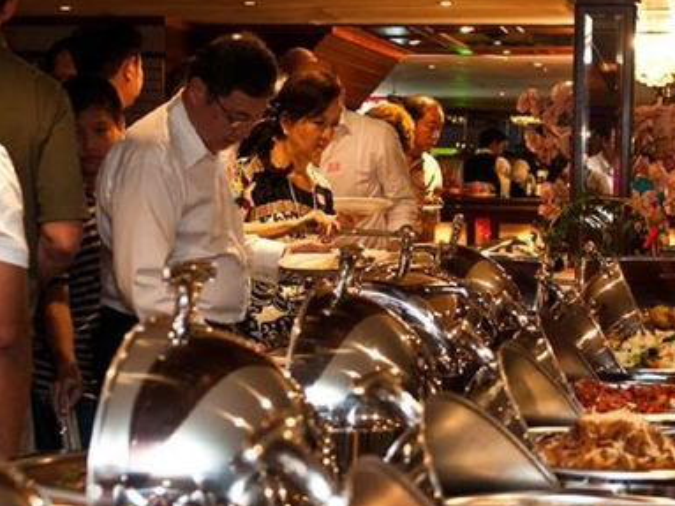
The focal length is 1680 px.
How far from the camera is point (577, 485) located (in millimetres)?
2019

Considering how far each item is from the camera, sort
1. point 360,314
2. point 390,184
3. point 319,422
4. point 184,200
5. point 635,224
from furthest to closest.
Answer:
point 390,184 → point 635,224 → point 184,200 → point 360,314 → point 319,422

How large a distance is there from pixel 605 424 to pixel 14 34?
41.0 feet

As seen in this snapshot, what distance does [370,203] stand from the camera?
5.27 meters

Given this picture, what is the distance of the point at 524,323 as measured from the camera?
8.96ft

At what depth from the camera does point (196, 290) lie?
1.36m

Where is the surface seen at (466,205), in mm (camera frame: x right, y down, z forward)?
(1273, -472, 16632)

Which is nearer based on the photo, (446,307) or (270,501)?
(270,501)

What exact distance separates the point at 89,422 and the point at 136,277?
1.95ft

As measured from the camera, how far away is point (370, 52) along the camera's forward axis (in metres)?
15.6

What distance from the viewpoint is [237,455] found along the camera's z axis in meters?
1.29

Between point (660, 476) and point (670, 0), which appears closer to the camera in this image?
point (660, 476)

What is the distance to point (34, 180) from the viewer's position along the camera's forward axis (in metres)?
3.48

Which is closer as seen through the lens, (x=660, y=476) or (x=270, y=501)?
(x=270, y=501)

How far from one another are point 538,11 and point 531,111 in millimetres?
6244

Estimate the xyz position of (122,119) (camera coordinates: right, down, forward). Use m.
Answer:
(-0.58, -0.36, 4.64)

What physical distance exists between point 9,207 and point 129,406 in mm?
1338

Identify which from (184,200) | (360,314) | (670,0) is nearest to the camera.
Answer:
(360,314)

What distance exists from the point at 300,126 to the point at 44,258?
6.74 feet

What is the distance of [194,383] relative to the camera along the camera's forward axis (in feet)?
4.33

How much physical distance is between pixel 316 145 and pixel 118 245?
2.05 metres

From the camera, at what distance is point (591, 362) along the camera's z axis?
129 inches

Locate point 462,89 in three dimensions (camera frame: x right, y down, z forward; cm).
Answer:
(181, -237, 2434)
